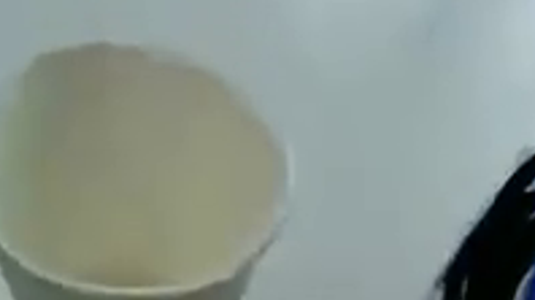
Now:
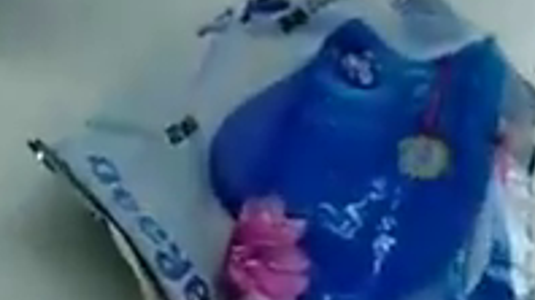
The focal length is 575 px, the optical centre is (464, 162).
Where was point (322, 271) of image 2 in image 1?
out of view
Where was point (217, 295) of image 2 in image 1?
out of view
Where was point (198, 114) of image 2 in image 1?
out of view
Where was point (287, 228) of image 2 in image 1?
out of view
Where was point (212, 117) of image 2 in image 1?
out of view
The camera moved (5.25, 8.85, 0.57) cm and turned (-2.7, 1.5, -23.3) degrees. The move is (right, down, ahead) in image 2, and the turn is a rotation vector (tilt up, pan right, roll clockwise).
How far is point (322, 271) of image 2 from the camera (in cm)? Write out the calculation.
Match in image 1: out of view, so can't triangulate
Depth by eye ≈ 15.7 cm
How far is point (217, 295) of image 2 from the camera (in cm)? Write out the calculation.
Match in image 1: out of view, so can't triangulate
Depth by eye ≈ 13.3 cm
